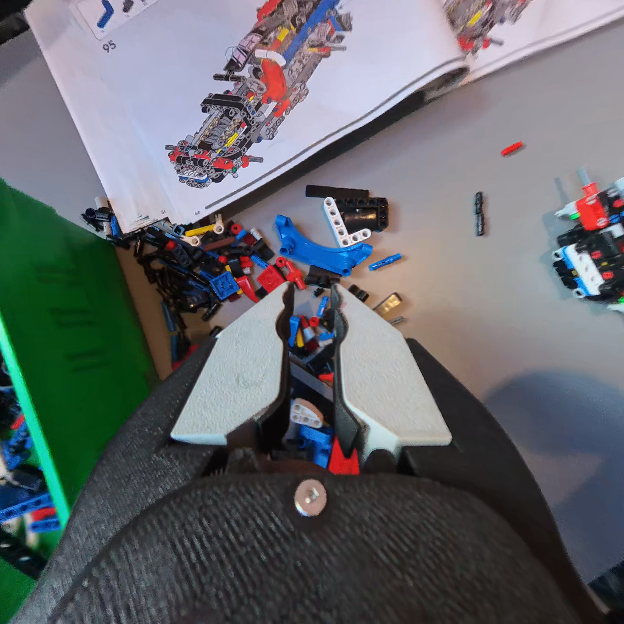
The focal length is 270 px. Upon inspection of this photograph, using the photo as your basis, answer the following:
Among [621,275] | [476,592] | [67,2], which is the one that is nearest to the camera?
[476,592]

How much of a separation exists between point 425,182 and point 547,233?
10.3 centimetres

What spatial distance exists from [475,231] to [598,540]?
0.828ft

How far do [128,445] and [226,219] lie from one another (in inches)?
6.94

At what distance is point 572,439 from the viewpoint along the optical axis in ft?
0.665

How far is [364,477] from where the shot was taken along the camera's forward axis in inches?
2.09

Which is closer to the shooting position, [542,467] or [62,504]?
[62,504]

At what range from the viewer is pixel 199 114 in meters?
0.194

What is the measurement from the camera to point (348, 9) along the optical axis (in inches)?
7.33

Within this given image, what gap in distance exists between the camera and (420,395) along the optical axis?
0.074m

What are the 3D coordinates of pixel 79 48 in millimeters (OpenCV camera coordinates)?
(-173, -197, 200)

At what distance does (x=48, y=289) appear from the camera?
0.419 ft

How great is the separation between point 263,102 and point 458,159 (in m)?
0.153

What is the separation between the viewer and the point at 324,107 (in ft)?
0.609

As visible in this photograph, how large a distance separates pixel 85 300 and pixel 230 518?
0.158 m

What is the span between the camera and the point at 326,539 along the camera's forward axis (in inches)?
1.77

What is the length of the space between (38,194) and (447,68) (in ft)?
1.013

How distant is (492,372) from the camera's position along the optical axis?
0.204 m

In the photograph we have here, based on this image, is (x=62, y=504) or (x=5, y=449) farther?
(x=5, y=449)

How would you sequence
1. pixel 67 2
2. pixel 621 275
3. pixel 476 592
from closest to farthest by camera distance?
pixel 476 592, pixel 621 275, pixel 67 2

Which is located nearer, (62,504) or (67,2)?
(62,504)

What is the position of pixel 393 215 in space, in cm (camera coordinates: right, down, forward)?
(6.4, -7.5, 20.6)

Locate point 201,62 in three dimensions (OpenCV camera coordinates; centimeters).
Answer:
(-8.0, -18.2, 19.5)
